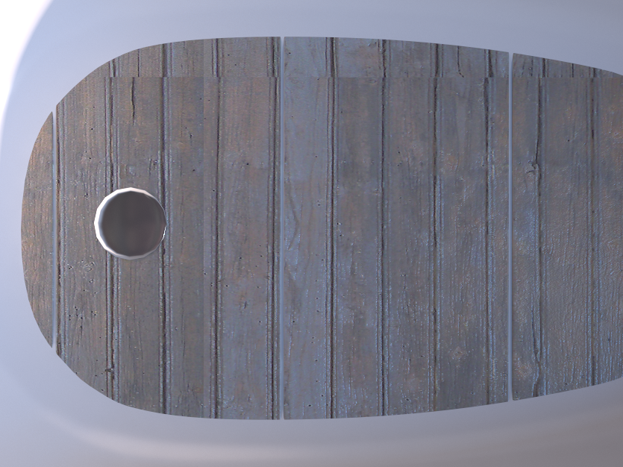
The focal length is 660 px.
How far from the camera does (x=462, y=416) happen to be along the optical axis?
1131 millimetres

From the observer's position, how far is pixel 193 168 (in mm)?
1125

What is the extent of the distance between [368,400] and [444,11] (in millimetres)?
667

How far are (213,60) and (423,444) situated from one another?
741 mm

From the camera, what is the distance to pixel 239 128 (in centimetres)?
113

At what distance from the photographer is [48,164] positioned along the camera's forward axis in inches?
44.0

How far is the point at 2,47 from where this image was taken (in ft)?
3.42

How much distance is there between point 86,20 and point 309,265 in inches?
21.7

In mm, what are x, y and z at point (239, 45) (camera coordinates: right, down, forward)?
(-123, -322, 1131)

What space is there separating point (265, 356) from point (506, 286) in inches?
16.9

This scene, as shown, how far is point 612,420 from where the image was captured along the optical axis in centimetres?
111

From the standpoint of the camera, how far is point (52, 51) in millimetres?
1090

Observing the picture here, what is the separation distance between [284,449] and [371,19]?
74cm

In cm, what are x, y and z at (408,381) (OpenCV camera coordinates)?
(17, 25, 113)

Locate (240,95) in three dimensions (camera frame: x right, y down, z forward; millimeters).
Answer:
(-121, -236, 1129)

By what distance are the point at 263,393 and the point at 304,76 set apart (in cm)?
55

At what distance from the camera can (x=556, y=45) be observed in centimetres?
114

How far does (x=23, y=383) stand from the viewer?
108 centimetres
